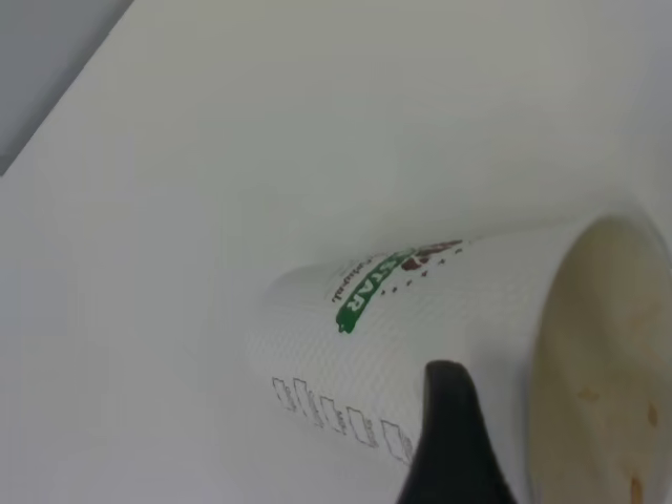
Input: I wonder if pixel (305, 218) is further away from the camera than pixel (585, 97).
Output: yes
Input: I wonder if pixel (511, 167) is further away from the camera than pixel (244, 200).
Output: no
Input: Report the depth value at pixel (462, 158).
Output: 25.4 cm
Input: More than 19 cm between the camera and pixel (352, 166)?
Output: yes
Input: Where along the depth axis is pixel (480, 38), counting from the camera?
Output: 25.0 cm
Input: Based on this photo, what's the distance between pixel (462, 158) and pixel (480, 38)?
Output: 4.6 cm
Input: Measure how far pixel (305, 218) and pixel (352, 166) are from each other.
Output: 3.5 cm
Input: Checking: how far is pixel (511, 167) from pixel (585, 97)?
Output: 3.4 cm
